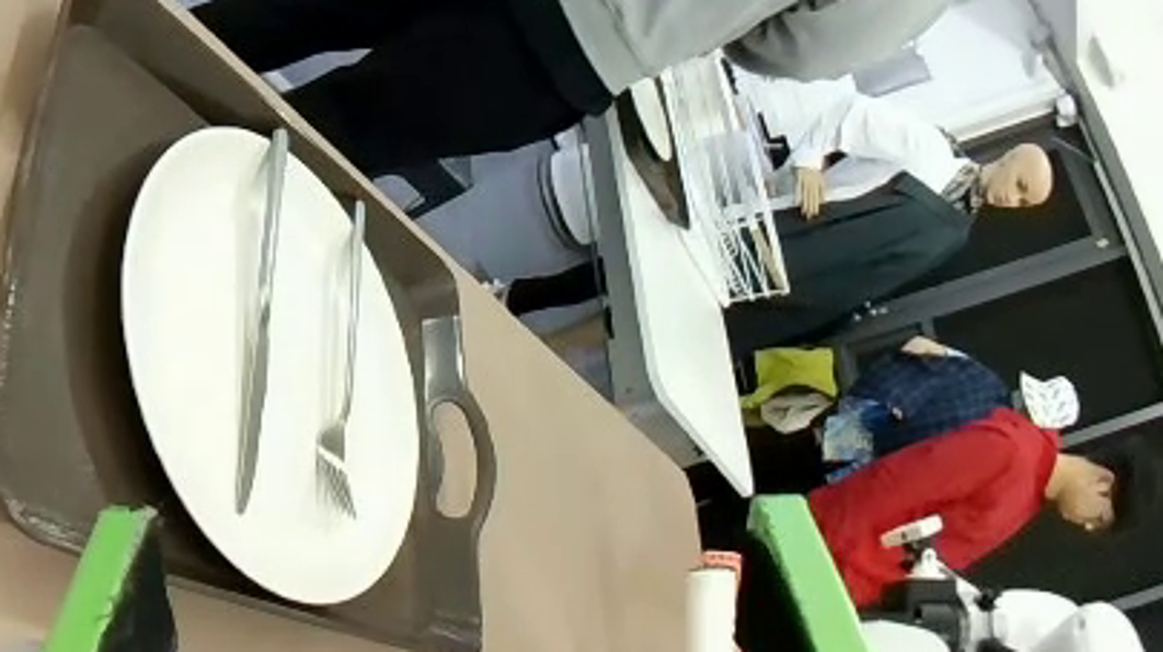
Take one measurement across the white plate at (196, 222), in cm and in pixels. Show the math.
True size ≈ 25.0 cm
Opposite edges: (211, 131), (329, 602)
Size in pixels = √((329 − 211)² + (602 − 131)²) = 486 px
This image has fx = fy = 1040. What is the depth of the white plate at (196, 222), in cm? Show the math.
Depth = focal length × true size ÷ size in pixels = 1040 × 25.0 ÷ 486 = 53.5 cm
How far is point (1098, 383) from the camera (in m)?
3.832
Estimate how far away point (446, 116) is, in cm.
134.3
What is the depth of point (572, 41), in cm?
125.1
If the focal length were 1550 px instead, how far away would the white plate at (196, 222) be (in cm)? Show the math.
Depth = focal length × true size ÷ size in pixels = 1550 × 25.0 ÷ 486 = 79.7 cm
